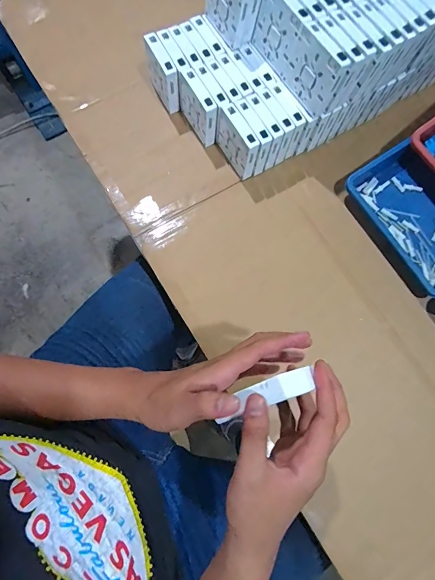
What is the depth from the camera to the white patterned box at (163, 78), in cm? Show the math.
Opposite edges: (154, 32), (171, 114)
True span parallel to the image plane: about 14.4 cm
Span in pixels = sqrt((171 - 154)^2 + (114 - 32)^2) = 84 px
Focal length: about 340 px
Depth = focal length * true span / span in pixels = 340 * 14.4 / 84 = 58.3 cm
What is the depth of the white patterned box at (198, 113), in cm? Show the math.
Opposite edges: (179, 74), (215, 133)
True span parallel to the image plane: about 11.7 cm
Span in pixels = sqrt((215 - 179)^2 + (133 - 74)^2) = 69 px
Depth = focal length * true span / span in pixels = 340 * 11.7 / 69 = 57.7 cm
